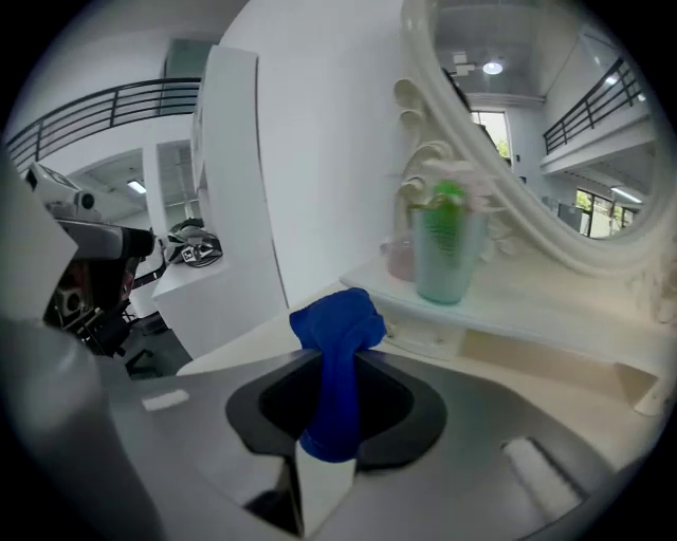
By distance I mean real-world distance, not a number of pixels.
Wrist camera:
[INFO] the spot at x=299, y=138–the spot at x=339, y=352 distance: 0.594 metres
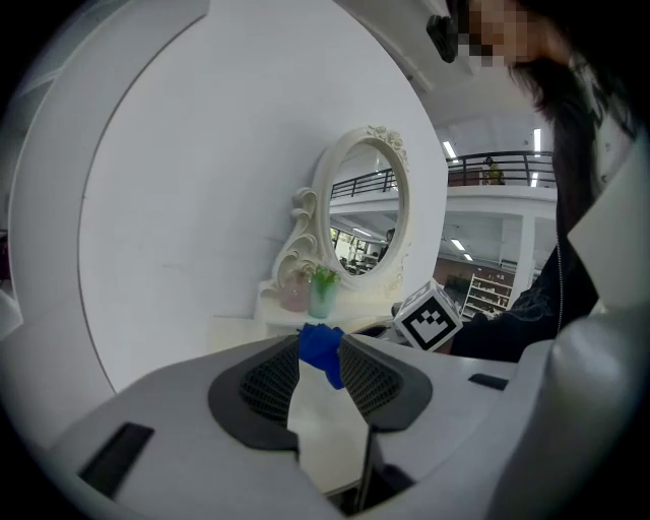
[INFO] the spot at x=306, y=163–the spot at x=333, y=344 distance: 0.503 metres
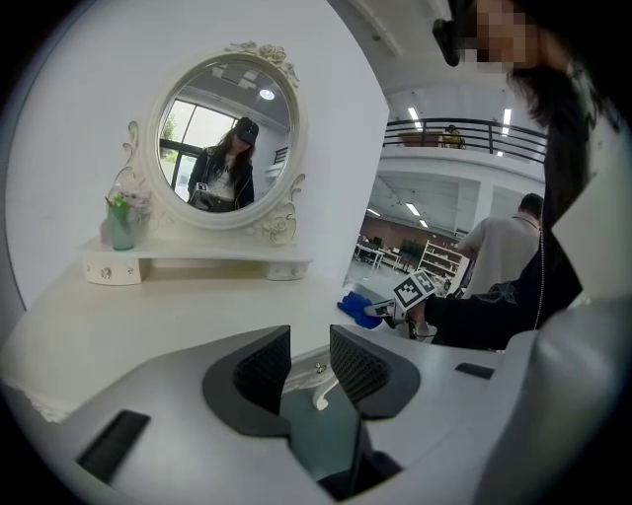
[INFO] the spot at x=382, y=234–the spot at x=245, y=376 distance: 5.817 metres
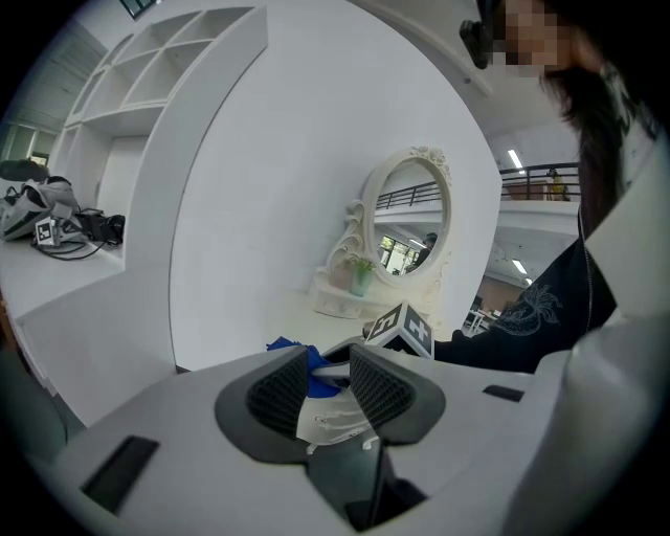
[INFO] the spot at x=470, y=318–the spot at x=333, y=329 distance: 6.118 metres
